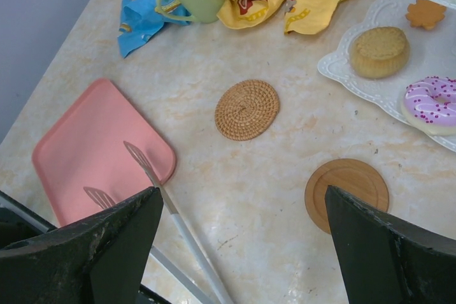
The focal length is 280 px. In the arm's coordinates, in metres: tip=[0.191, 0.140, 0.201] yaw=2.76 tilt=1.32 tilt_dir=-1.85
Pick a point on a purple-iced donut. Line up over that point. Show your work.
Purple-iced donut: at (440, 101)
Going straight down, the gripper lands at: (306, 237)
Gap right in the picture ≈ 0.155 m
Gap up in the picture ≈ 0.119 m
Picture right, in the arm's axes = (cos(yaw), sin(yaw)) = (cos(2.76), sin(2.76)) = (-0.928, 0.372)
Picture up, in the arm's axes = (-sin(yaw), cos(yaw)) = (-0.372, -0.928)
Move = gap right × picture right + gap up × picture up = 0.155 × (-0.928, 0.372) + 0.119 × (-0.372, -0.928) = (-0.188, -0.053) m
Target = tip + move = (0.191, 0.140) + (-0.188, -0.053) = (0.003, 0.087) m
Length of the move = √((-0.188)² + (-0.053)²) = 0.195 m
Already lined up (within 0.02 m)? 0.195 ≥ 0.02, so no
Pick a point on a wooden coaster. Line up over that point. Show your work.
Wooden coaster: at (348, 173)
Going straight down, the gripper lands at: (306, 237)
Gap right in the picture ≈ 0.055 m
Gap up in the picture ≈ 0.066 m
Picture right, in the arm's axes = (cos(yaw), sin(yaw)) = (cos(2.76), sin(2.76)) = (-0.928, 0.372)
Picture up, in the arm's axes = (-sin(yaw), cos(yaw)) = (-0.372, -0.928)
Move = gap right × picture right + gap up × picture up = 0.055 × (-0.928, 0.372) + 0.066 × (-0.372, -0.928) = (-0.076, -0.041) m
Target = tip + move = (0.191, 0.140) + (-0.076, -0.041) = (0.115, 0.099) m
Length of the move = √((-0.076)² + (-0.041)²) = 0.086 m
Already lined up (within 0.02 m)? 0.086 ≥ 0.02, so no
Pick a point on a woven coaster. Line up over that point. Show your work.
Woven coaster: at (249, 103)
Going straight down, the gripper lands at: (306, 237)
Gap right in the picture ≈ -0.066 m
Gap up in the picture ≈ 0.190 m
Picture right, in the arm's axes = (cos(yaw), sin(yaw)) = (cos(2.76), sin(2.76)) = (-0.928, 0.372)
Picture up, in the arm's axes = (-sin(yaw), cos(yaw)) = (-0.372, -0.928)
Move = gap right × picture right + gap up × picture up = -0.066 × (-0.928, 0.372) + 0.190 × (-0.372, -0.928) = (-0.009, -0.201) m
Target = tip + move = (0.191, 0.140) + (-0.009, -0.201) = (0.182, -0.061) m
Length of the move = √((-0.009)² + (-0.201)²) = 0.201 m
Already lined up (within 0.02 m)? 0.201 ≥ 0.02, so no
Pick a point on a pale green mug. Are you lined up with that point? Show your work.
Pale green mug: at (200, 12)
Going straight down, the gripper lands at: (306, 237)
Gap right in the picture ≈ -0.145 m
Gap up in the picture ≈ 0.379 m
Picture right, in the arm's axes = (cos(yaw), sin(yaw)) = (cos(2.76), sin(2.76)) = (-0.928, 0.372)
Picture up, in the arm's axes = (-sin(yaw), cos(yaw)) = (-0.372, -0.928)
Move = gap right × picture right + gap up × picture up = -0.145 × (-0.928, 0.372) + 0.379 × (-0.372, -0.928) = (-0.006, -0.406) m
Target = tip + move = (0.191, 0.140) + (-0.006, -0.406) = (0.185, -0.266) m
Length of the move = √((-0.006)² + (-0.406)²) = 0.406 m
Lined up (within 0.02 m)? 0.406 ≥ 0.02, so no
